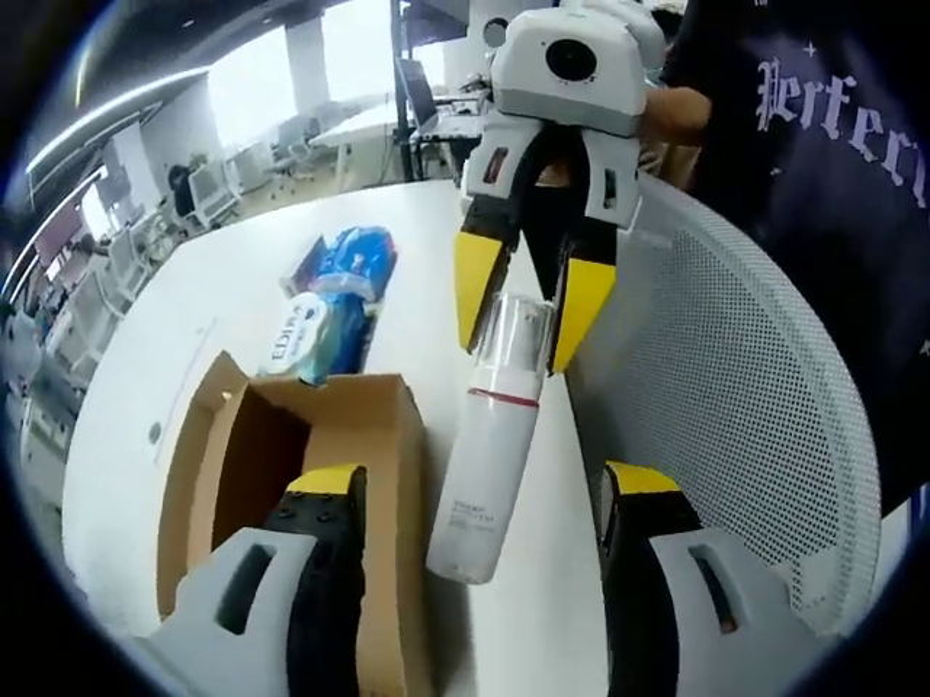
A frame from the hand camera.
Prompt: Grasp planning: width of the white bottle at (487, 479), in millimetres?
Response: Somewhere near 27 millimetres.

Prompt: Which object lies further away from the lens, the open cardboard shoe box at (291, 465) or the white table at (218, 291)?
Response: The white table, by depth.

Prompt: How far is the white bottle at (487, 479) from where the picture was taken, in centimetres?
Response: Around 9.8 centimetres.

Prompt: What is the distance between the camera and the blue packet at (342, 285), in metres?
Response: The blue packet at (342, 285) sits about 0.354 metres away.

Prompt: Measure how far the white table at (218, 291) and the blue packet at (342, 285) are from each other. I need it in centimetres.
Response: approx 38.1 centimetres

